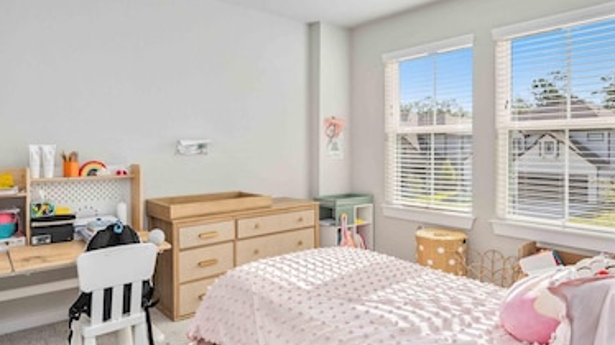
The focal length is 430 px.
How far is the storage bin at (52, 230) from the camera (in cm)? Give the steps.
Edges: (29, 231), (74, 227)
Physical span ≈ 29.9 cm
Span in the image = √((74 − 29)² + (231 − 227)²) = 45 px
Distance from the camera = focal length × physical span / span in the image = 430 × 29.9 / 45 = 285.7 cm
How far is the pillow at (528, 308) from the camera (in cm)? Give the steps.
Edges: (533, 275), (533, 344)
Physical span ≈ 27.2 cm
Span in the image = 344 − 275 = 69 px
Distance from the camera = focal length × physical span / span in the image = 430 × 27.2 / 69 = 169.5 cm
